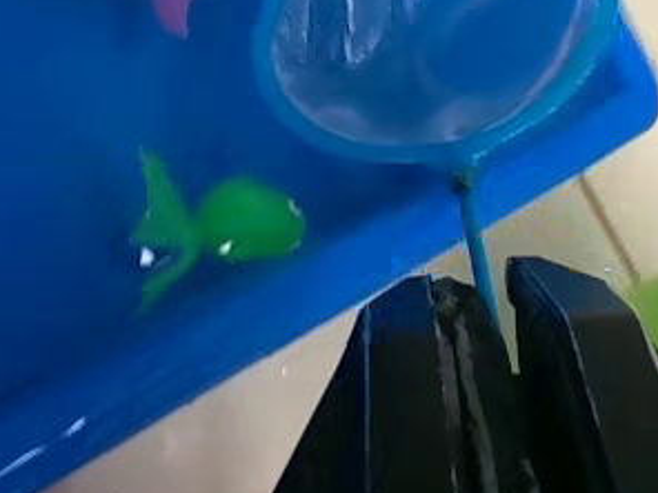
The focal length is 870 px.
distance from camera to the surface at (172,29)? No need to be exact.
Approximately 22 centimetres.

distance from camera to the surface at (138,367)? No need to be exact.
Approximately 15 centimetres.

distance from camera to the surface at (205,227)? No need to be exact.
Approximately 20 centimetres.

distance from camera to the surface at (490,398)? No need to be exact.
Approximately 7 centimetres.

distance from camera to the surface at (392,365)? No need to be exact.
Approximately 7 centimetres.

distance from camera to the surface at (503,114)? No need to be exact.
Approximately 16 centimetres.

